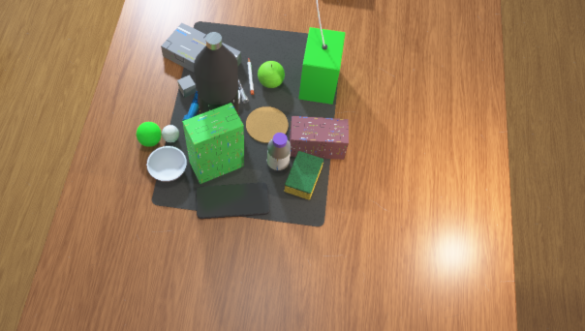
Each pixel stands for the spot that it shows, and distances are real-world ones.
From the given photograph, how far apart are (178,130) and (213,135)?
0.230 meters

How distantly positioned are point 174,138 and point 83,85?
135.1 centimetres

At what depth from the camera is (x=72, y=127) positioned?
7.989 ft

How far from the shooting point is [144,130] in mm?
1339

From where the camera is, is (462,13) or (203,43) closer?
(203,43)

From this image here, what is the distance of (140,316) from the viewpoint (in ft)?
3.916

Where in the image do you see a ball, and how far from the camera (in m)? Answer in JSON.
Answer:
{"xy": [170, 134], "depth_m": 1.360}

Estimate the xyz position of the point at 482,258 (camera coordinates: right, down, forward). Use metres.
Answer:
(0.396, 0.196, 1.303)

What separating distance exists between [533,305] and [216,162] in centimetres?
144.3

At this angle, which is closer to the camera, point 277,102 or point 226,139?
point 226,139

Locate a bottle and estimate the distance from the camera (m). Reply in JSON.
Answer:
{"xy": [216, 75], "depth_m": 1.188}

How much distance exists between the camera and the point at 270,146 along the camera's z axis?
1303mm

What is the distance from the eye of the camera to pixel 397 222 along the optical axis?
1.331 metres

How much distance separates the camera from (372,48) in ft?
5.116

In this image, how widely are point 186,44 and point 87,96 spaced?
1193mm

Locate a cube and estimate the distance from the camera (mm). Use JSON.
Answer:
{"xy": [186, 86], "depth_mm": 1431}

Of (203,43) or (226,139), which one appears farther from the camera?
(203,43)

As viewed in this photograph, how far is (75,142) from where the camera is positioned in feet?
7.878

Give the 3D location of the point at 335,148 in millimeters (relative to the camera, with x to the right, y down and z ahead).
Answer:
(94, -37, 1355)

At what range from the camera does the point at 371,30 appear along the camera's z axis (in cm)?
158.8
